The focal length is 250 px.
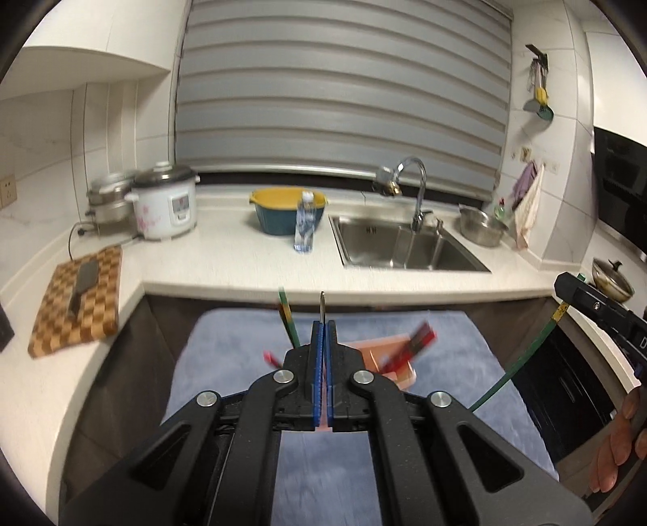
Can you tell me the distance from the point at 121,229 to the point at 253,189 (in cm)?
62.2

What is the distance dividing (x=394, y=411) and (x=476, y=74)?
1.482 metres

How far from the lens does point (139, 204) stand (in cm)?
63.3

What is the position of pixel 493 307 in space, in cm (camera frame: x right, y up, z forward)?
(60.7, -16.0, 73.1)

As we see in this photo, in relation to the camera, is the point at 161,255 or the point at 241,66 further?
the point at 241,66

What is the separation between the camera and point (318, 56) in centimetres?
78.5

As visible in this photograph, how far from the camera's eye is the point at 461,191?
1.148 m

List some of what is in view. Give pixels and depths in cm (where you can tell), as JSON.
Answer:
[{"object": "stove pot", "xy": [613, 279]}, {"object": "pink utensil tray", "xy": [386, 353]}, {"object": "chopstick", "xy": [526, 356]}, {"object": "checkered cutting board", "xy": [77, 300]}, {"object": "blue cloth", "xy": [445, 364], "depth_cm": 46.3}, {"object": "thin metal utensil", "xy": [322, 306]}]

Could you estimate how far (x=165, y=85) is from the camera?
2.350ft

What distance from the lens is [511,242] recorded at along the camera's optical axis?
103.7 centimetres

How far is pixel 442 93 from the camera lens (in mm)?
888

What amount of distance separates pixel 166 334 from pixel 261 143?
837 mm

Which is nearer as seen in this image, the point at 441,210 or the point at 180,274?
the point at 180,274

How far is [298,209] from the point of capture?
70.5 cm

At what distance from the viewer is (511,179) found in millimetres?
1014

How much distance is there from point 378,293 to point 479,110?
3.734 ft

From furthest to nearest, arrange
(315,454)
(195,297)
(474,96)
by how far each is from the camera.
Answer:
1. (474,96)
2. (195,297)
3. (315,454)

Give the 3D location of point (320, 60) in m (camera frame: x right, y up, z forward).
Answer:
(-0.015, 0.855, 0.797)
